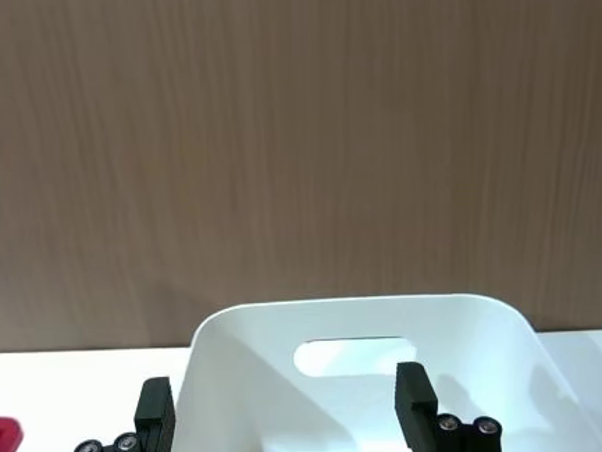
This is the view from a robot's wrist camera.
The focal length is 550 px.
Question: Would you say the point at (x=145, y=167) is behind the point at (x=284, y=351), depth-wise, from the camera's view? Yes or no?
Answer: Yes.

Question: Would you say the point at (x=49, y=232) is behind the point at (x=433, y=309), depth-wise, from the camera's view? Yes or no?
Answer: Yes.

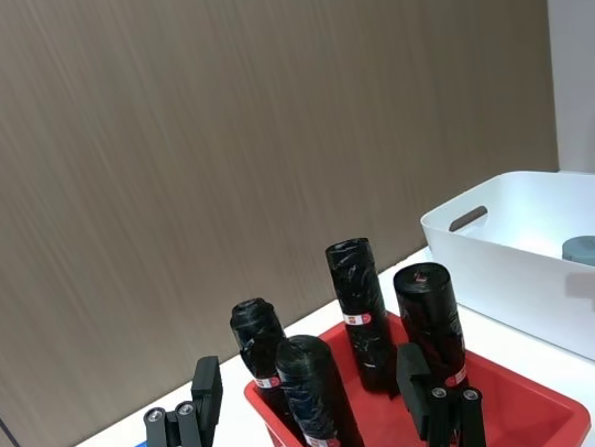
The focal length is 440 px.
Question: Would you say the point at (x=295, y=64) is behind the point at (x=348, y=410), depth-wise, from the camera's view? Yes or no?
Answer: Yes.

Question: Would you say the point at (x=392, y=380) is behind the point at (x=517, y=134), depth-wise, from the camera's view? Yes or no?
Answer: No.

